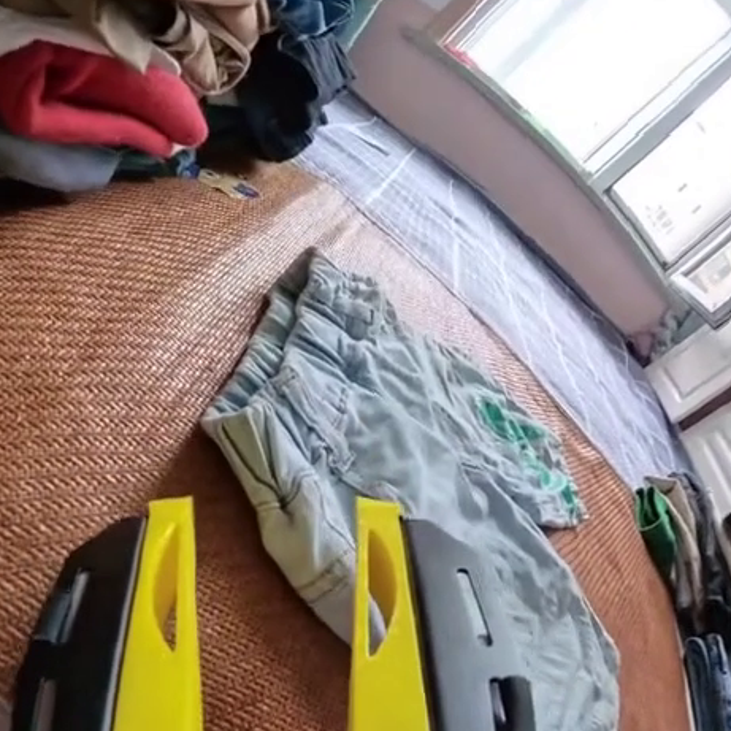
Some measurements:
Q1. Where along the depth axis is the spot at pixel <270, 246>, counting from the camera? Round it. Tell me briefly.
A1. Around 1.2 meters.

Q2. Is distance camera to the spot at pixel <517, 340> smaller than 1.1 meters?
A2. no

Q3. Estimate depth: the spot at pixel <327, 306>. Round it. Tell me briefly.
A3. 1.0 meters or so.

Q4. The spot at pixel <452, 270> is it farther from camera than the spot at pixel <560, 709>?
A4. yes

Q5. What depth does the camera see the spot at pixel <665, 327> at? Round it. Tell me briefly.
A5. Around 6.0 meters.

